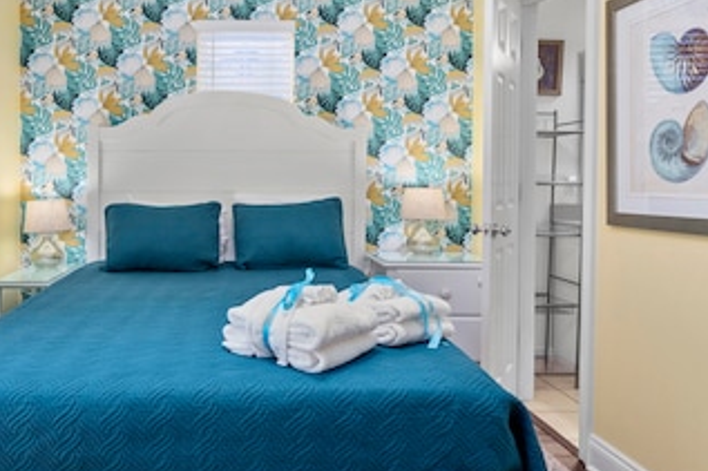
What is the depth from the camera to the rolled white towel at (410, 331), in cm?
208.2
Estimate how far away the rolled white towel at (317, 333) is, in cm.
186.4
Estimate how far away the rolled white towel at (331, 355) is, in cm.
183.9
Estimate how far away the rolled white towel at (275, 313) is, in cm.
199.9
